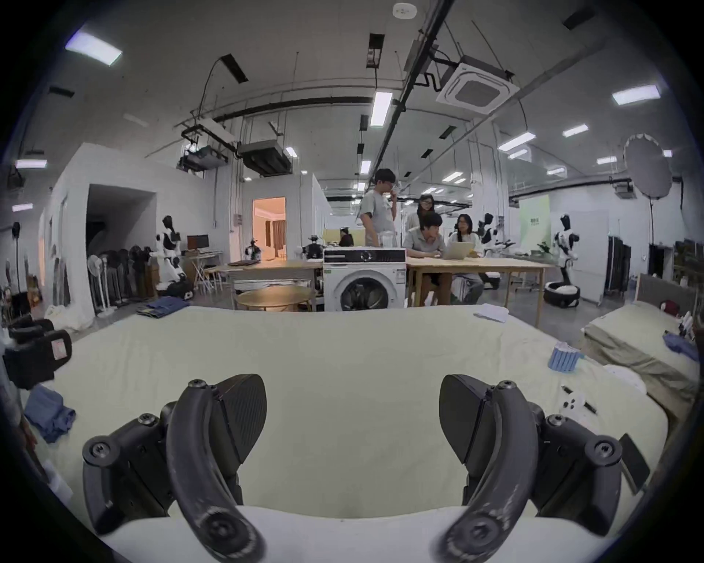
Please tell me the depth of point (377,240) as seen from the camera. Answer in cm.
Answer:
approximately 184.3 cm
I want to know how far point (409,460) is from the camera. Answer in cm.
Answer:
approximately 23.6 cm
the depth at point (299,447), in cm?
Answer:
approximately 26.3 cm
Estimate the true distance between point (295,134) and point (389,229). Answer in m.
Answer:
approximately 6.899 m
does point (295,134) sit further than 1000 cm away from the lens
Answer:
no
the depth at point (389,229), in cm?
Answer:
approximately 203.0 cm
